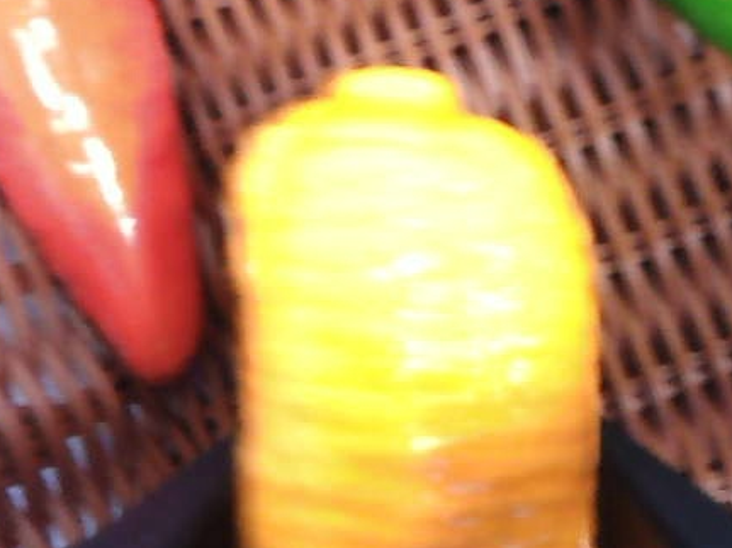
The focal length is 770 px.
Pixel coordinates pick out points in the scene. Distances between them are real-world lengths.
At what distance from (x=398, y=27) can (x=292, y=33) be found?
0.71 inches

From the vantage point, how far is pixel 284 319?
83 millimetres

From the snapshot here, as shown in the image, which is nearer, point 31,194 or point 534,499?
point 534,499

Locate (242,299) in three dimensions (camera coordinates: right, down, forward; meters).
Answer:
(-0.014, 0.003, 0.090)

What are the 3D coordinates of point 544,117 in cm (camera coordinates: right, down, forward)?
(3.0, -2.7, 12.8)

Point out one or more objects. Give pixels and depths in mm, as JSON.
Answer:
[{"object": "red-orange carrot", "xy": [58, 94], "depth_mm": 112}, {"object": "orange-yellow corn", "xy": [413, 382], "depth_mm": 78}]

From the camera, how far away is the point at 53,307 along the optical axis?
0.426ft

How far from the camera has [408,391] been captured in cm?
7.8

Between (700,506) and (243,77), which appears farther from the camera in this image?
(243,77)

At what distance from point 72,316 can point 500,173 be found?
80 millimetres

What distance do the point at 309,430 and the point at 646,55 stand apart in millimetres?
86

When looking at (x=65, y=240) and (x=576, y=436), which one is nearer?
(x=576, y=436)

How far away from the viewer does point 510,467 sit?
3.20 inches

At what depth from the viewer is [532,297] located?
0.082 meters

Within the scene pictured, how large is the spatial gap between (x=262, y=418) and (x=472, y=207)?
0.033 metres

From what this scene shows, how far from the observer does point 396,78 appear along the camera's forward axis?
9.2cm

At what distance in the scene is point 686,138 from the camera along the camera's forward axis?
0.409 feet

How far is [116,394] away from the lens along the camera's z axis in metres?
0.133
